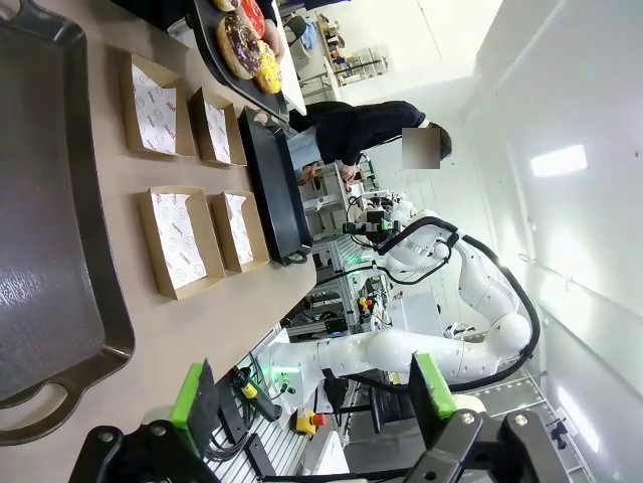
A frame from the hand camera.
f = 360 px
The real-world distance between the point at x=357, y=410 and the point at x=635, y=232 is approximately 9.1 ft.
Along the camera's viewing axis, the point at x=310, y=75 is 14.7 ft out.
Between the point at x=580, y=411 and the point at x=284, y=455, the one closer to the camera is the point at x=284, y=455.
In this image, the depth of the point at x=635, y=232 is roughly 5.5 ft.
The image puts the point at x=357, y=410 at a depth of 10.5 ft.
